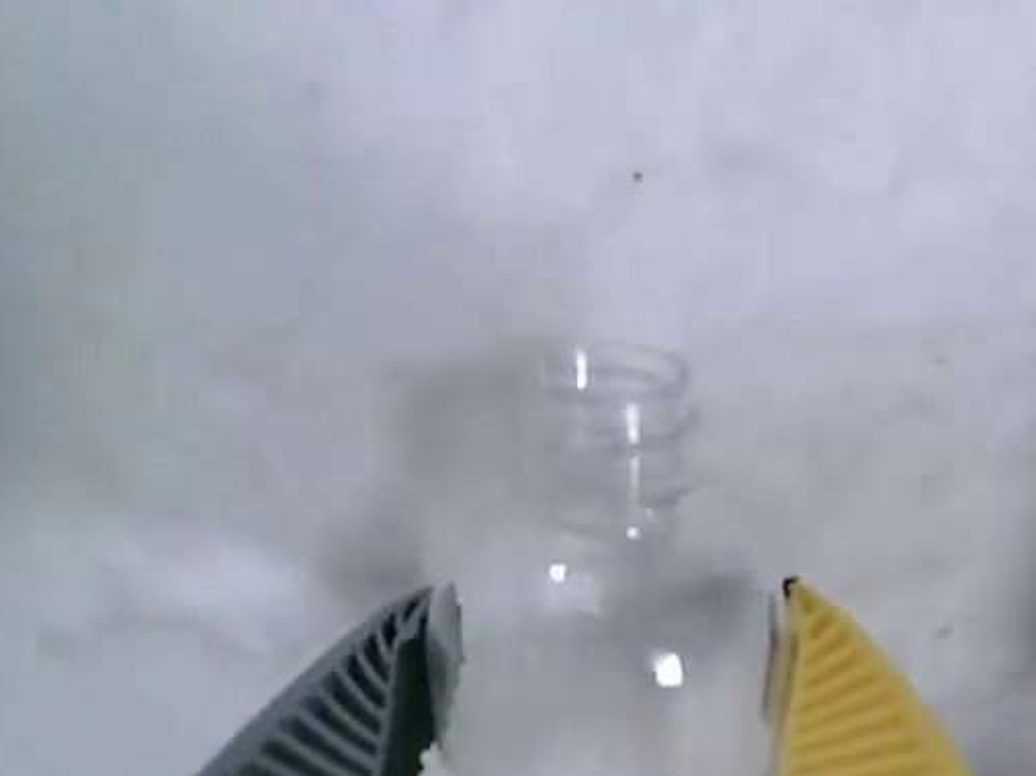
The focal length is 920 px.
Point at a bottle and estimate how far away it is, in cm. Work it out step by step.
Location: (605, 740)
Edge pixels: (467, 653), (759, 658)
Size in pixels = sqrt((759 - 467)^2 + (658 - 653)^2) = 292 px
Real size: about 4.1 cm
Distance = focal length * real size / size in pixels = 920 * 4.1 / 292 = 12.9 cm
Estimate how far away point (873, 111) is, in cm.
10.5
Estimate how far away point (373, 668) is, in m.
0.110
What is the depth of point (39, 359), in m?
0.115
